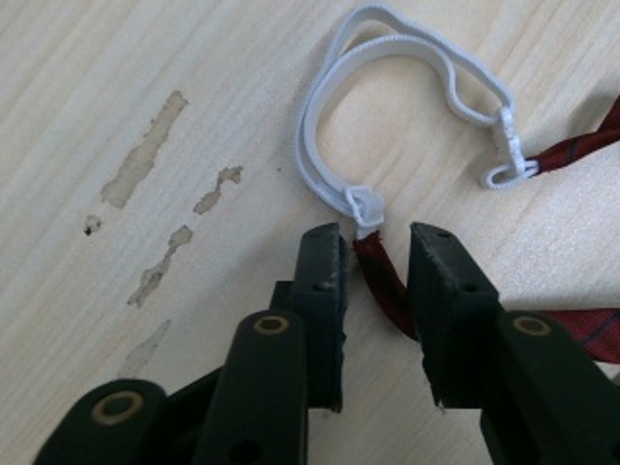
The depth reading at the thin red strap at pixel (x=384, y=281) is 11.2 cm.
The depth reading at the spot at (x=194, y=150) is 12.5 cm.
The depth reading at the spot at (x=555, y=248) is 11.3 cm.
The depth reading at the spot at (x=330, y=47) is 11.8 cm.
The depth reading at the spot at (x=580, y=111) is 11.1 cm.
